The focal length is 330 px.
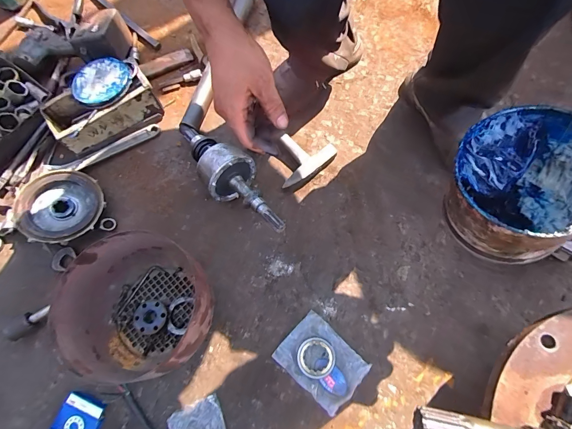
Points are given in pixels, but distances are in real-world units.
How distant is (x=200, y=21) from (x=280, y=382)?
1.691ft

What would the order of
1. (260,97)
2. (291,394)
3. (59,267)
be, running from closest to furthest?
1. (260,97)
2. (291,394)
3. (59,267)

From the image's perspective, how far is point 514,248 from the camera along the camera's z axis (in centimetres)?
29.4

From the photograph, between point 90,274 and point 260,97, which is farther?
point 90,274

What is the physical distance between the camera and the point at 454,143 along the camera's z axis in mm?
615

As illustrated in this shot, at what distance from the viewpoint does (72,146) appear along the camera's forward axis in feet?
2.114

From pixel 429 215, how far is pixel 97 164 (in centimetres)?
67.3

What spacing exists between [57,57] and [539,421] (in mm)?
1104

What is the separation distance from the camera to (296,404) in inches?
20.09

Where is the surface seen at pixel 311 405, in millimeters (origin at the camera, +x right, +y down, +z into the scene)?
(40, 297, 508)

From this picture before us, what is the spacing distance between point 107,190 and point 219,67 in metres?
0.424

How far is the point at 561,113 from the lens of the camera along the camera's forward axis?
0.284 metres

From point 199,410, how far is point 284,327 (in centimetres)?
17.8

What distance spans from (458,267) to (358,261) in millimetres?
174

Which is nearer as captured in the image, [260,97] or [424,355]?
[260,97]

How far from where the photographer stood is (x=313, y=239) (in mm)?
602

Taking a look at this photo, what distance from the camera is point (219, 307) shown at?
1.845 feet

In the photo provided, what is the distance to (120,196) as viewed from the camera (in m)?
0.656

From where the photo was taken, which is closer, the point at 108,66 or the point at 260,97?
the point at 260,97

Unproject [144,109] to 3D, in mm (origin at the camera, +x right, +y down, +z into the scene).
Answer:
(-295, -219, 680)

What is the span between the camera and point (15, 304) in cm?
57.5

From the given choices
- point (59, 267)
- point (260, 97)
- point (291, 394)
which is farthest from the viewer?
point (59, 267)

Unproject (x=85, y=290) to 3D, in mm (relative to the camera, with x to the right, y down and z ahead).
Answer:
(-319, 121, 521)
